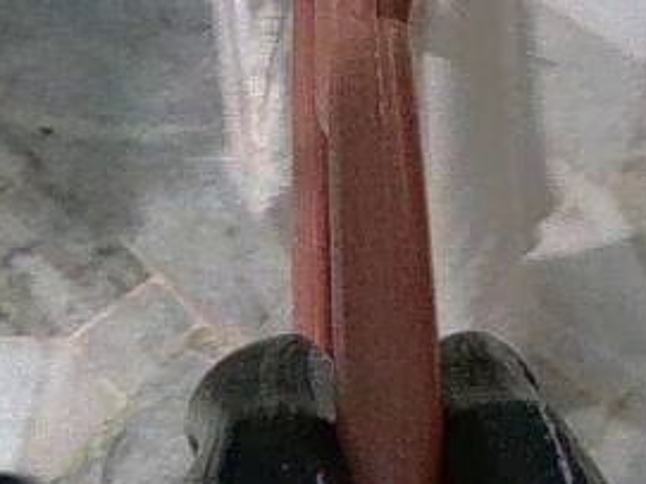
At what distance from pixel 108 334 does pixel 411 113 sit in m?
0.699

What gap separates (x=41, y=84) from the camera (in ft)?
2.943

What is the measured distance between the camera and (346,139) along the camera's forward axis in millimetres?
92

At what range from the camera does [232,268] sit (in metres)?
0.789

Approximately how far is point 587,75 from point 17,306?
0.525m

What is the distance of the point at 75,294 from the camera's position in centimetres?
78.8

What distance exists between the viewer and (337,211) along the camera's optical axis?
0.087 m

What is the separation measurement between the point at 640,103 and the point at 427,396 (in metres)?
0.826

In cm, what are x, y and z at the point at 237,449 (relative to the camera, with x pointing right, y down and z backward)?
(-0.6, 1.5, -6.9)

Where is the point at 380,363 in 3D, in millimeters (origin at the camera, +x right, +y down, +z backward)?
(5, 9, -74)

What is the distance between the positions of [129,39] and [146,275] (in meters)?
0.247

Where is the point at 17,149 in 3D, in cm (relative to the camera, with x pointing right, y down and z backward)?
(-26.5, -7.9, -86.4)

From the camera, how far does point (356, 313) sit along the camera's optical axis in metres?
0.077

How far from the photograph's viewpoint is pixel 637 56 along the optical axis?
2.842 ft

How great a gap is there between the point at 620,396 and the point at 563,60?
0.315 meters

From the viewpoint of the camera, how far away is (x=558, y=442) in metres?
0.069

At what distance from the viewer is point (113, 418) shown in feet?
2.406
